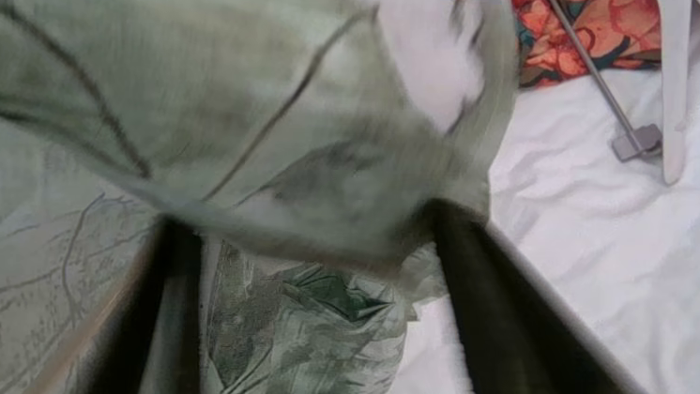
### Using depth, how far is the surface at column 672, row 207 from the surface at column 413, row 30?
42.2 cm

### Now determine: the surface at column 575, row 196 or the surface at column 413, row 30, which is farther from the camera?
the surface at column 413, row 30

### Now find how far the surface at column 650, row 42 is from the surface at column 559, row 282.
33.1 cm

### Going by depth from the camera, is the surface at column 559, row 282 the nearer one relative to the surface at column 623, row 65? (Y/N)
Y

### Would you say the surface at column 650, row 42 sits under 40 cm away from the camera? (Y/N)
N

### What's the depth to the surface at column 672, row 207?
70.6 cm

